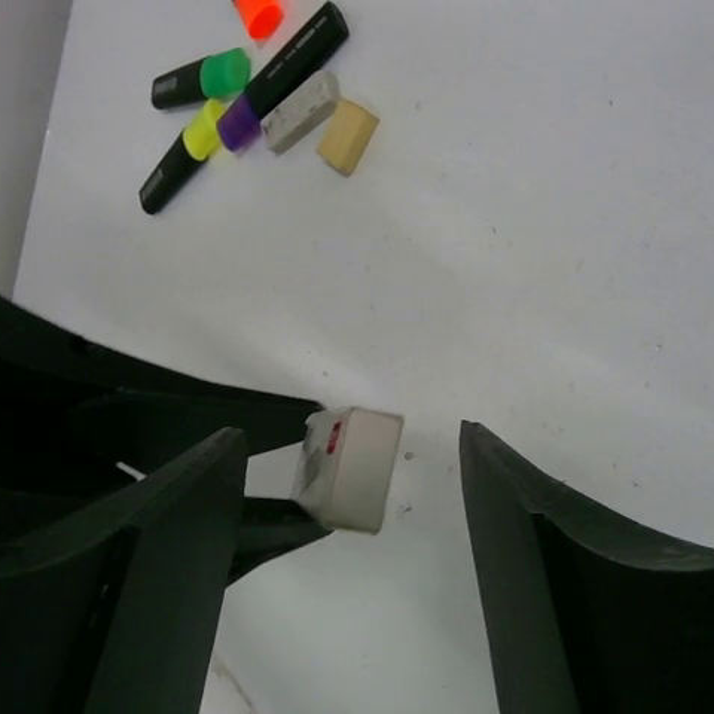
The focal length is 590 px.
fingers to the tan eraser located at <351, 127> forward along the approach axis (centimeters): 20.7
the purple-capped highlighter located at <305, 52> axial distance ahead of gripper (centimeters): 25.9
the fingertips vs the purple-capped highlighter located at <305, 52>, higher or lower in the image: lower
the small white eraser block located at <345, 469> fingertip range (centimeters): 0.8
